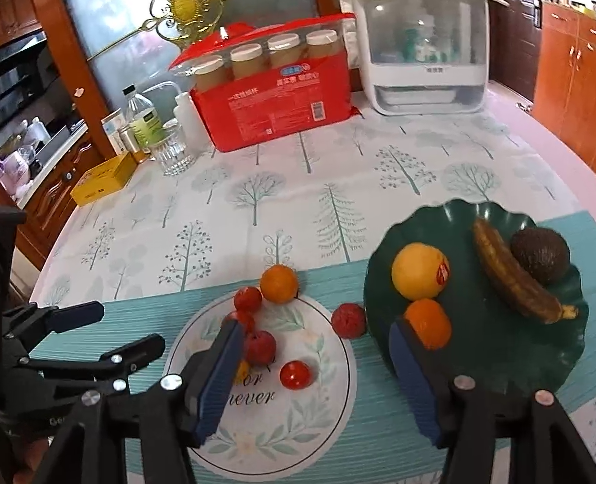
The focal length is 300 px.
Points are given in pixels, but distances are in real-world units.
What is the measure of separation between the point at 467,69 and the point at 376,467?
2.014 ft

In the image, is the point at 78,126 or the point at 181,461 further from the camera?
the point at 78,126

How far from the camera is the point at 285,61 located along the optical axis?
43.5 centimetres

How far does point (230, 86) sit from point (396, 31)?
0.314 m

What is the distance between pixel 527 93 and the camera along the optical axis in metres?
1.877

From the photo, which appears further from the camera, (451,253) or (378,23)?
(378,23)

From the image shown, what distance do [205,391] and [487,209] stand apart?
1.125ft

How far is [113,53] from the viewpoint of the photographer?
53.4cm

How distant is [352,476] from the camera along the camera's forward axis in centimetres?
17.9

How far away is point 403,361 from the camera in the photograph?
0.095m

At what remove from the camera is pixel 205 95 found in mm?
450

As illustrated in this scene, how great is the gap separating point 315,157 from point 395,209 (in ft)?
0.596

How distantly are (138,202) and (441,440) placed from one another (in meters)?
0.610

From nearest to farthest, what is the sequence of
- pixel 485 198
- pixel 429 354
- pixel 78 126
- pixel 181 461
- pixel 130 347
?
pixel 181 461, pixel 429 354, pixel 130 347, pixel 485 198, pixel 78 126

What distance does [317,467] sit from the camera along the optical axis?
0.190 meters

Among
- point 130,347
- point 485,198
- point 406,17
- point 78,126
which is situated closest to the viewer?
point 130,347

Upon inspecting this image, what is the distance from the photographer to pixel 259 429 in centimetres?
22.3

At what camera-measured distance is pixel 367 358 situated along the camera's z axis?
9.73 inches

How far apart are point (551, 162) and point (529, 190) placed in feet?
0.401

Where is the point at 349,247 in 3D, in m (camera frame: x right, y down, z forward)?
(0.060, 0.006, 0.337)

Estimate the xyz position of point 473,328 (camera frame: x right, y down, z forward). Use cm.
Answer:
(16.3, 8.1, 22.9)

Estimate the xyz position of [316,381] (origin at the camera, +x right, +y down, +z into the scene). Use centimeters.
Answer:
(1.6, 12.7, 24.4)

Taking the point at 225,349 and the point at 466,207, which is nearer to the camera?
the point at 225,349
